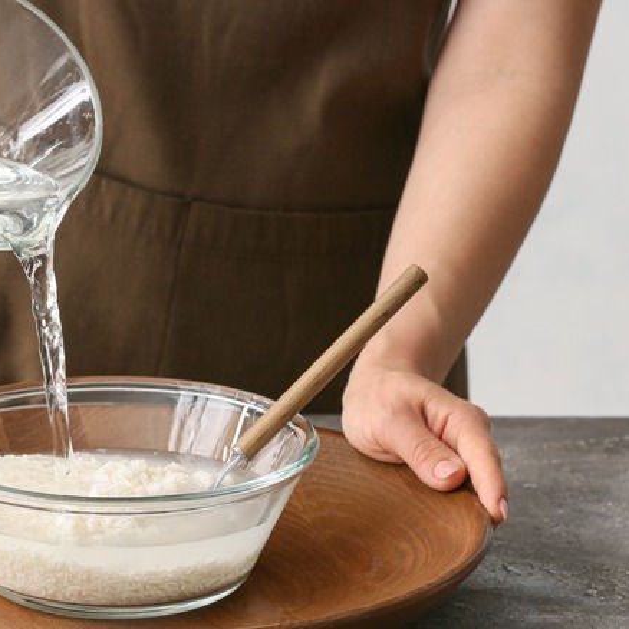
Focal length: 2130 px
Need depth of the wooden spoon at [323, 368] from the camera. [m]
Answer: Roughly 1.126 meters from the viewpoint.
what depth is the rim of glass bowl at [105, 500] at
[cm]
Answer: Somewhere near 101.6 centimeters.
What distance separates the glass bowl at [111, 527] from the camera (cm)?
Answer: I'd say 103.5 centimeters.
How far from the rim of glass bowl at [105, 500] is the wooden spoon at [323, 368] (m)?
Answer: They're about 0.170 meters apart.
